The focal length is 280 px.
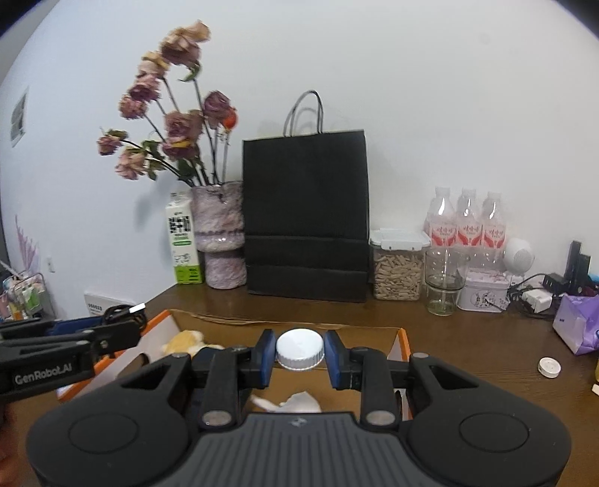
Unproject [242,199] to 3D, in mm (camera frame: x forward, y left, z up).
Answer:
(597, 130, 159)

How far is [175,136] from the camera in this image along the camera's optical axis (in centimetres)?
44.1

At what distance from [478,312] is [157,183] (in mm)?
890

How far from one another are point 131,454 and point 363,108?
0.642 m

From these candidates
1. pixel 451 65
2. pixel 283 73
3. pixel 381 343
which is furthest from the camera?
pixel 283 73

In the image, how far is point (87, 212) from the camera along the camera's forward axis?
874mm

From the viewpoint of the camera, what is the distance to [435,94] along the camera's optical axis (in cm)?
46.2

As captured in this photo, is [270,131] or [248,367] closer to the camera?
[248,367]

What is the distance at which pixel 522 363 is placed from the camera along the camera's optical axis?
0.303m

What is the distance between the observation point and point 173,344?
1.087 ft

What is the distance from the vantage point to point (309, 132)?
22.56 inches

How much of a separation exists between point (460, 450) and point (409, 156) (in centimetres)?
60.1

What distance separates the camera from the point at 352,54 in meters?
0.477

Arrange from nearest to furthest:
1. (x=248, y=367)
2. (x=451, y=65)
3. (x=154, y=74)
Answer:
(x=248, y=367), (x=154, y=74), (x=451, y=65)

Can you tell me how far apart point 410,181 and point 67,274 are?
1.549 metres

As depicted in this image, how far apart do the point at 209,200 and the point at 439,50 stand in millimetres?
624

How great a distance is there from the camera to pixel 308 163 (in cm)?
49.8

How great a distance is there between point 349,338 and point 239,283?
38.0 centimetres

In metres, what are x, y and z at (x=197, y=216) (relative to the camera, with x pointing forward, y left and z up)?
(0.585, 0.232, 0.120)

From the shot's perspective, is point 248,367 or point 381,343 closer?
point 248,367

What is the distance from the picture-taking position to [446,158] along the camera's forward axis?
0.508 m

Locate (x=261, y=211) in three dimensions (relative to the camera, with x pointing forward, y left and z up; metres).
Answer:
(0.555, 0.081, 0.120)

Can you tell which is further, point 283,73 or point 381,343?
point 283,73
